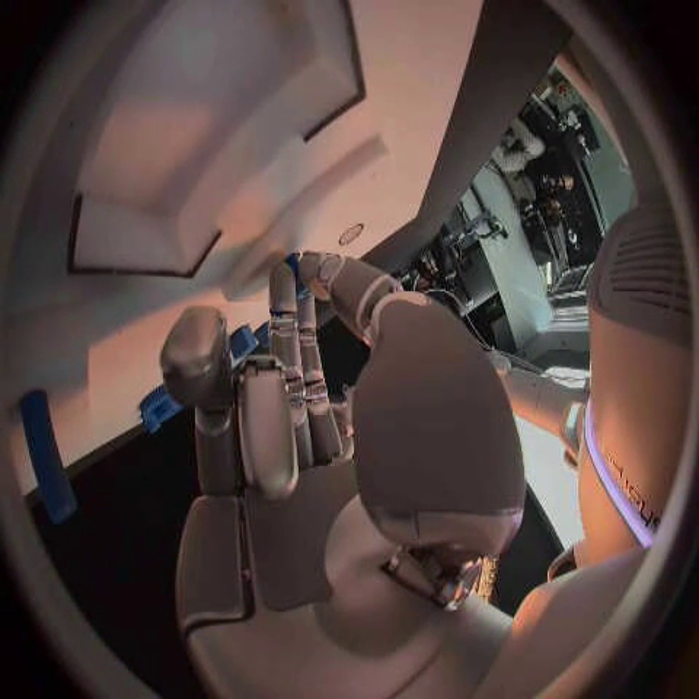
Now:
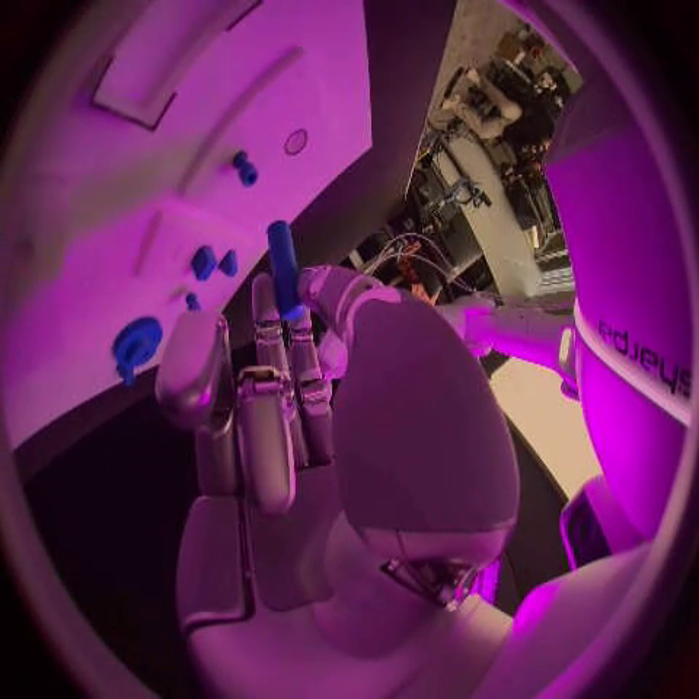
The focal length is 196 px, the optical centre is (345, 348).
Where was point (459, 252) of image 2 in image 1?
[474, 286]
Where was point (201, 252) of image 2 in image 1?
[240, 332]
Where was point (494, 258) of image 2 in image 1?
[507, 290]
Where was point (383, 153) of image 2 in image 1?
[425, 213]
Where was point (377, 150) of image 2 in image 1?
[421, 216]
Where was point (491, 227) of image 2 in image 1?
[506, 260]
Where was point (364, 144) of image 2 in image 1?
[410, 216]
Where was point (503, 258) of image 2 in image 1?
[516, 292]
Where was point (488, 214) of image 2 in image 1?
[504, 247]
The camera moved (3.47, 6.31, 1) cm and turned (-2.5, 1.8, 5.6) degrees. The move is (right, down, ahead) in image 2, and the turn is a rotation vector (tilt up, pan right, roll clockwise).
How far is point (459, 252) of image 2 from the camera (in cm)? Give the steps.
Same point in image 1: (474, 286)
Lens distortion: too large to triangulate
Estimated depth ≈ 126.0 cm
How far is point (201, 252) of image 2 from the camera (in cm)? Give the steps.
Same point in image 1: (240, 332)
Lens distortion: too large to triangulate
Estimated depth ≈ 14.4 cm
